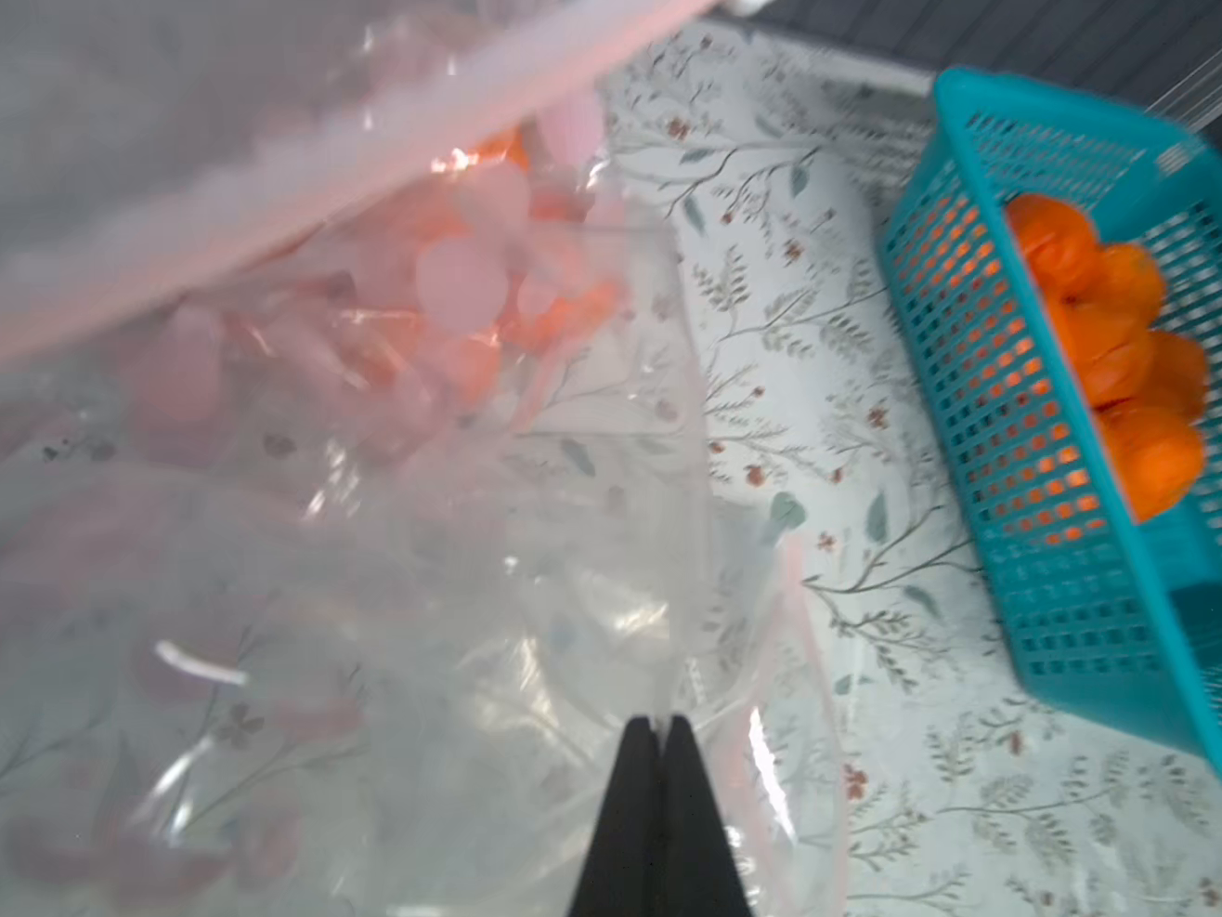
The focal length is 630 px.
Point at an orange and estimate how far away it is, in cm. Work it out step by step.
Pixel: (1053, 229)
Edge pixels: (1035, 194), (1082, 288)
Size in the image = sqrt((1082 - 1035)**2 + (288 - 194)**2) = 105 px
Actual size ~ 6.5 cm
Depth = focal length * actual size / size in the image = 630 * 6.5 / 105 = 39.0 cm
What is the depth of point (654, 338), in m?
0.335
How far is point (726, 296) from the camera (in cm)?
36.8
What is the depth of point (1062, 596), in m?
0.297
